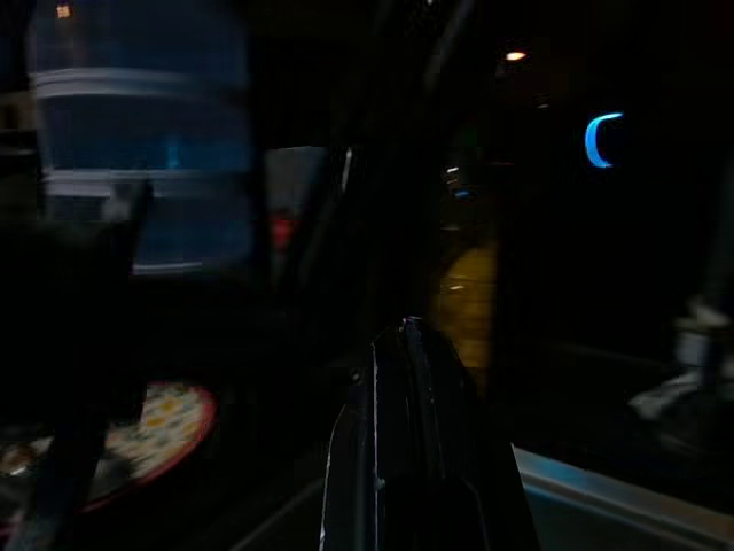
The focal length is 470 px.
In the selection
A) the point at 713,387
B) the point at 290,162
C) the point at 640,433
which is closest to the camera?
the point at 713,387

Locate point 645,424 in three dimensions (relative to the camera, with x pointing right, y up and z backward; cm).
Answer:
(24.2, -13.8, -39.9)

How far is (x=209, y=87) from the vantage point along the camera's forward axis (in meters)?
0.52

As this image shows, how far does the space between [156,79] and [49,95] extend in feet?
0.37

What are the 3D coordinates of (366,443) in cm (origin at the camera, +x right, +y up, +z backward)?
(0.0, -2.7, -7.0)

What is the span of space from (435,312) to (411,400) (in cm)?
39.3

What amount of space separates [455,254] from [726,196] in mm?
209

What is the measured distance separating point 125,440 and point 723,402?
43.4cm

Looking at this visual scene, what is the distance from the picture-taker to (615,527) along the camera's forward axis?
34.0 cm

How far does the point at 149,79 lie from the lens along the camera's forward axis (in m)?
0.49

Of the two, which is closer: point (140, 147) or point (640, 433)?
point (640, 433)

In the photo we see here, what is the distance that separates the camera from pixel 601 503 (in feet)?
1.15

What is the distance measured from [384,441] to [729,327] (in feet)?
1.24

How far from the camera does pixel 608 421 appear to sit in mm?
407

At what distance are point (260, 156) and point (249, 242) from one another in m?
0.11

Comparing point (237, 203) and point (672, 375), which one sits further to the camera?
point (237, 203)

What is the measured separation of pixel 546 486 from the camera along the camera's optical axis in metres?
0.37

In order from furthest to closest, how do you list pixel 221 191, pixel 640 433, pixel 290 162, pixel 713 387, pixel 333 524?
pixel 221 191 > pixel 290 162 > pixel 640 433 > pixel 713 387 > pixel 333 524

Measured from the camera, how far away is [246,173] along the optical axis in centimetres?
58.0

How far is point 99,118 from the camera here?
0.50 m

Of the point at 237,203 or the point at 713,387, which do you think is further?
the point at 237,203

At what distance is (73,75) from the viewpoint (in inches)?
18.86

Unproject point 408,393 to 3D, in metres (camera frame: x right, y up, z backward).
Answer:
(0.007, -0.021, -0.076)
